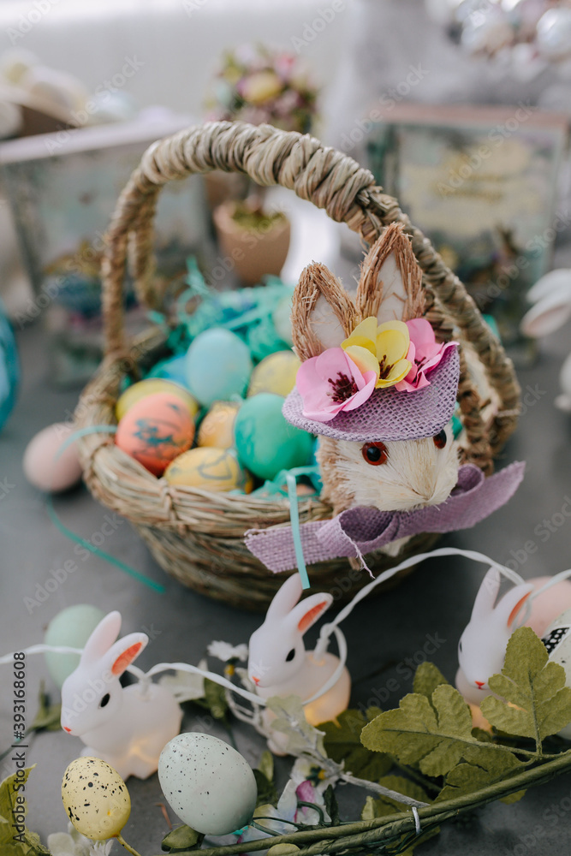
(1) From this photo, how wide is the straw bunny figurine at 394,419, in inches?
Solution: ~3.1 in.
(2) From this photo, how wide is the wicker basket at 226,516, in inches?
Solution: ~9.5 in.
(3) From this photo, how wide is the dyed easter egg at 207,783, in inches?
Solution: ~1.5 in.
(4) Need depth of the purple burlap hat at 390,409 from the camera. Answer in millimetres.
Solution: ~385 mm.
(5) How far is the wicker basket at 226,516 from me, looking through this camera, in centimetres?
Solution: ~43.8 cm.
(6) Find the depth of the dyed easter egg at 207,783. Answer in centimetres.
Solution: ~36.9 cm.
